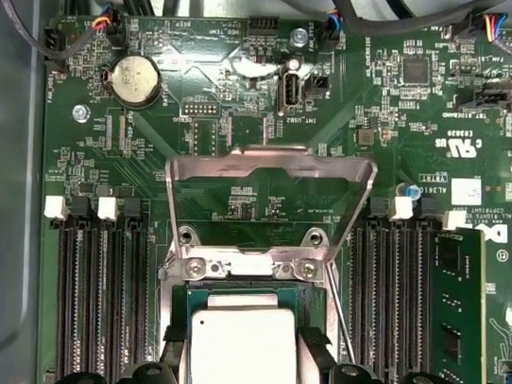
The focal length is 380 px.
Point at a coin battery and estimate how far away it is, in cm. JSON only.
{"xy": [136, 78], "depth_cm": 15.7}
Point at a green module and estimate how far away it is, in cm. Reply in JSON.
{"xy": [456, 308], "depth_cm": 14.0}
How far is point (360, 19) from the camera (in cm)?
14.8
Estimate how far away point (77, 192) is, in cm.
16.1
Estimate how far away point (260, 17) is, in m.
0.160
